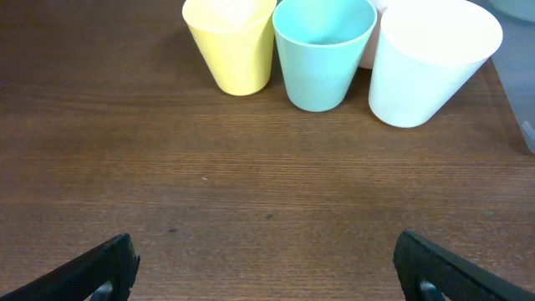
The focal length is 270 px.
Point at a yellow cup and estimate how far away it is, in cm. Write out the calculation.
Location: (227, 45)
Edge pixels: (198, 47), (272, 47)
Span in pixels = 272 − 198 = 74 px
Real span ≈ 6.4 cm
Depth = focal length × real span ÷ span in pixels = 270 × 6.4 ÷ 74 = 23.4 cm
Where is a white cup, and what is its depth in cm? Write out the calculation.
Location: (440, 36)
Edge pixels: (383, 15), (458, 89)
Span in pixels = √((458 − 383)² + (89 − 15)²) = 105 px
Real span ≈ 7.6 cm
Depth = focal length × real span ÷ span in pixels = 270 × 7.6 ÷ 105 = 19.5 cm
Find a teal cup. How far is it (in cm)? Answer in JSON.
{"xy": [323, 28], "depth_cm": 24.6}
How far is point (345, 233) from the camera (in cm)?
20.1
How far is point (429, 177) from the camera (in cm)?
21.8
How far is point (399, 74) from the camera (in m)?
0.193
